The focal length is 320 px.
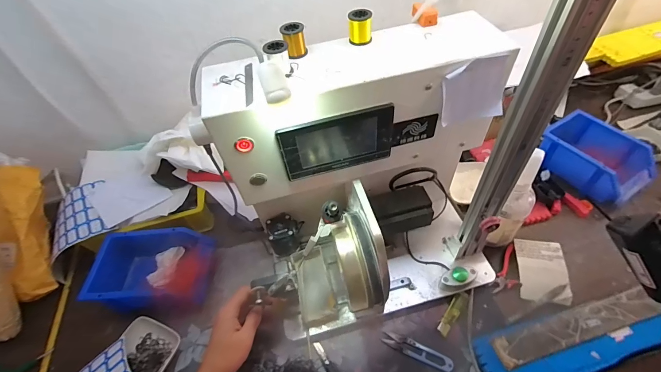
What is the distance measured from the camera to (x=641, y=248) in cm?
25.2

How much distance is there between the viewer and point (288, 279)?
41.1 cm

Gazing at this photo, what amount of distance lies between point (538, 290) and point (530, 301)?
23 millimetres

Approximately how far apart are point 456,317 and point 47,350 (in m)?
0.67

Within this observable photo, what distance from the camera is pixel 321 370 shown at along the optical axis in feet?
1.53

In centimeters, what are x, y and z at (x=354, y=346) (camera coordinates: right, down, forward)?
(3.6, 24.5, 48.6)

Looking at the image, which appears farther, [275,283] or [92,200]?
[92,200]

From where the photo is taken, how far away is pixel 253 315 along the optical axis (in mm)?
447

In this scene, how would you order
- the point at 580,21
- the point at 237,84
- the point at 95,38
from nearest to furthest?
the point at 580,21, the point at 237,84, the point at 95,38

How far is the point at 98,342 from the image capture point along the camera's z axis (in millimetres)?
514

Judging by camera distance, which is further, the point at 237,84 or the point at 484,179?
the point at 484,179

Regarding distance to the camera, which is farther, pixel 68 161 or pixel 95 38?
pixel 68 161

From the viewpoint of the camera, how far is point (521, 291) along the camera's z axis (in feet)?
1.67

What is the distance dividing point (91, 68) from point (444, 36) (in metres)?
0.57

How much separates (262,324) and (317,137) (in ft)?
1.00

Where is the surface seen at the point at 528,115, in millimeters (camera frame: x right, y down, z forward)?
(196, -70, 314)

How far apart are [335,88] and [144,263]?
506 mm

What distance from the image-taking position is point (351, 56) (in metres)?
0.36

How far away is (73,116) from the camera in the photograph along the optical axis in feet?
2.34

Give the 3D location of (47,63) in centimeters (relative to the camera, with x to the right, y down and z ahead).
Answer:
(-55.5, -23.9, 62.3)

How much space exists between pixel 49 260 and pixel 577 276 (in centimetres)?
92.4

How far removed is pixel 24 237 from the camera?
21.67 inches

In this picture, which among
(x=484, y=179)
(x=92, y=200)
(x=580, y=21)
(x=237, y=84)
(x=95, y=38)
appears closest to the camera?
(x=580, y=21)
